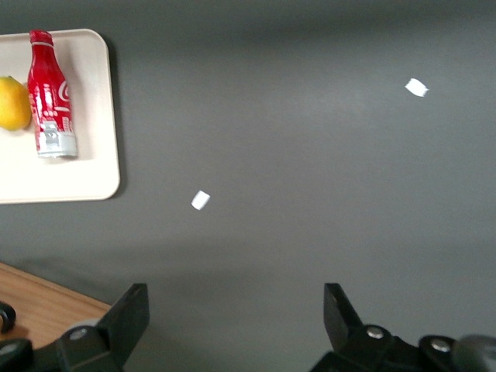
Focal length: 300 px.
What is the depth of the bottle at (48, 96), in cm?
44.4
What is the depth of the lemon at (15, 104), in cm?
46.5
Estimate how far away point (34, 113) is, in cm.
44.7
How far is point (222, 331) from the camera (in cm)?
50.2
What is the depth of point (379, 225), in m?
0.476
